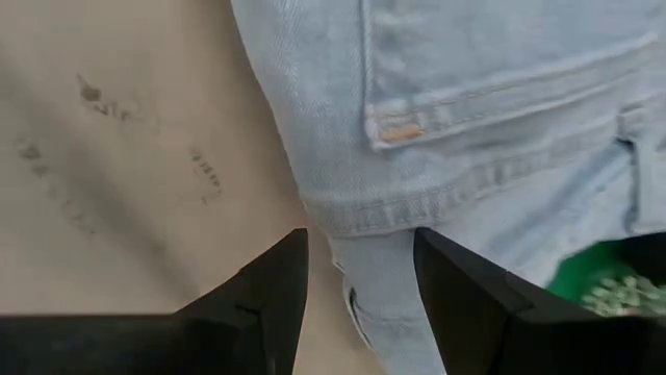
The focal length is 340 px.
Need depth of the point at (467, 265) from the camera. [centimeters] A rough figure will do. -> About 8 centimeters
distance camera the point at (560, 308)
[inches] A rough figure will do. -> About 2 inches
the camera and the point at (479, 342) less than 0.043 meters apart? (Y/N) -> N
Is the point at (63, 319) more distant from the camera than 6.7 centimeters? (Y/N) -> N
